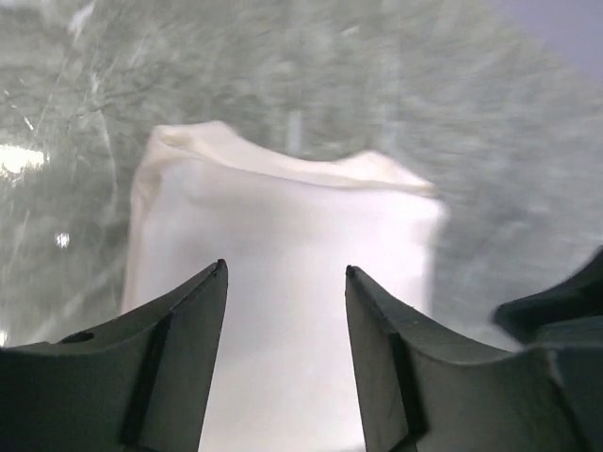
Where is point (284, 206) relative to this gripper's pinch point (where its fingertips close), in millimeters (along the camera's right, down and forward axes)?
(-5, -33, 109)

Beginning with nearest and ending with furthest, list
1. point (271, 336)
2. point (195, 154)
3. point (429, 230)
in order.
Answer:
point (195, 154), point (271, 336), point (429, 230)

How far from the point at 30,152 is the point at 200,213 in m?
0.10

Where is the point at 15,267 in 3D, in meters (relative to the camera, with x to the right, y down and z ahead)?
(-0.150, 0.021, 0.192)

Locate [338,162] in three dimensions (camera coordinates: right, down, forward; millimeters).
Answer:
(31, -53, 299)

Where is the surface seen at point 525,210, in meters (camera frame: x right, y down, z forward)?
(0.288, -0.023, 0.468)

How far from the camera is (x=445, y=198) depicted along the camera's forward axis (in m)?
0.38

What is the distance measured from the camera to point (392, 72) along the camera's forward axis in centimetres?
31.8

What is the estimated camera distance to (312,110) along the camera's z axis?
0.918ft

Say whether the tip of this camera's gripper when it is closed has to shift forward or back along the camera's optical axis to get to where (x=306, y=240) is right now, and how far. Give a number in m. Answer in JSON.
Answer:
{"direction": "forward", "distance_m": 0.114}

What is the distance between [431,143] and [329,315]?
198mm

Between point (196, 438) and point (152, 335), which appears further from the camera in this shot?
point (196, 438)

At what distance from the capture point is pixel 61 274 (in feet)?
0.67

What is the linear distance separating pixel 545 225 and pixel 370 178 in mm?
340

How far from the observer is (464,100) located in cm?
37.6

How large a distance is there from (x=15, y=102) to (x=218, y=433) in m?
0.23

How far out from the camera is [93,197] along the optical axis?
208 mm

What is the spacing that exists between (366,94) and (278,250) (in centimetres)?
15.3

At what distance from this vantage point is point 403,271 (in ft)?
1.05

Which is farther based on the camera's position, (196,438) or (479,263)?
(479,263)

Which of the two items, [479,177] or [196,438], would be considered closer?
[196,438]

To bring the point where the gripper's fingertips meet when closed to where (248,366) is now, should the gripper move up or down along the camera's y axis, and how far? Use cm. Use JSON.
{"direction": "down", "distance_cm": 7.6}

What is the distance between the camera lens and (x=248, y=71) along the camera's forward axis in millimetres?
249

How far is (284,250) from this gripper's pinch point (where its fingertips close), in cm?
10.9

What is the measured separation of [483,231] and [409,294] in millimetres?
158

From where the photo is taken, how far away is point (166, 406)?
8.7 cm

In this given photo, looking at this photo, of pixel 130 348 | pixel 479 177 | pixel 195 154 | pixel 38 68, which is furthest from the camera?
pixel 479 177
